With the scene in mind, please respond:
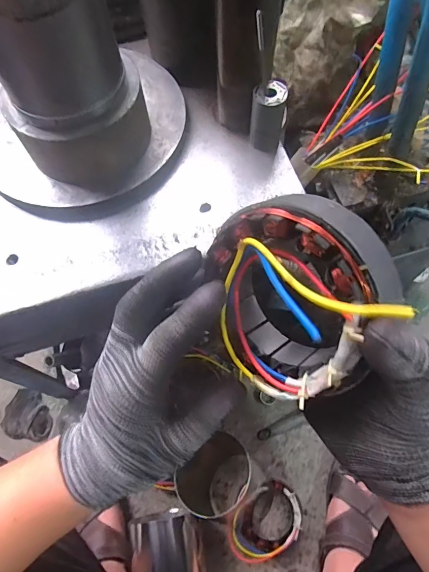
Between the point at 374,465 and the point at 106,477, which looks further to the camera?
the point at 106,477

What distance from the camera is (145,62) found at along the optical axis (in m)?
0.531

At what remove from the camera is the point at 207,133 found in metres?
0.501

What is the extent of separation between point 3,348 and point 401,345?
1.556 ft

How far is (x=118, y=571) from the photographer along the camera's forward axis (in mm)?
615

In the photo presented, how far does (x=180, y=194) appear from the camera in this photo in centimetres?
46.2

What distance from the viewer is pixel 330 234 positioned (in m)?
0.187

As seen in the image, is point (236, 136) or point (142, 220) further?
point (236, 136)

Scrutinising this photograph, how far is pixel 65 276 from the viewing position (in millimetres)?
430

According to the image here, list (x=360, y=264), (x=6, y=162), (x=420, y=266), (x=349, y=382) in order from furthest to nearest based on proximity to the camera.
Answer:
(x=420, y=266) > (x=6, y=162) > (x=349, y=382) > (x=360, y=264)

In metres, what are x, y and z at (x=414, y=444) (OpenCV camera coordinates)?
(0.105, 0.084, 0.204)

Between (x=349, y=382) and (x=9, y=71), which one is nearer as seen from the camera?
(x=349, y=382)

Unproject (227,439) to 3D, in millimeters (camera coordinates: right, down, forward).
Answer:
(27, 303, 760)

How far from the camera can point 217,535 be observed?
699mm

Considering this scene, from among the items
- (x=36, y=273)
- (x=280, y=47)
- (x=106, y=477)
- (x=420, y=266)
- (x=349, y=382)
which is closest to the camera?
(x=349, y=382)

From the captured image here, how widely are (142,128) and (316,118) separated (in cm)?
32.5

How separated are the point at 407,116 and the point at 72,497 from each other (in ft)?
1.697

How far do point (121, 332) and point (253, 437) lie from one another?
1.939 ft

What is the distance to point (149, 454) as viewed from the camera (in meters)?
0.246

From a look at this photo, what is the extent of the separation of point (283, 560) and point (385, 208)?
2.037ft

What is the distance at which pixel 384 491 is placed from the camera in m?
0.241

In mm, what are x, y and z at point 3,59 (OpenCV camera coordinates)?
(-181, -195, 332)

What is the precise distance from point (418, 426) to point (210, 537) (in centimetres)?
64.3
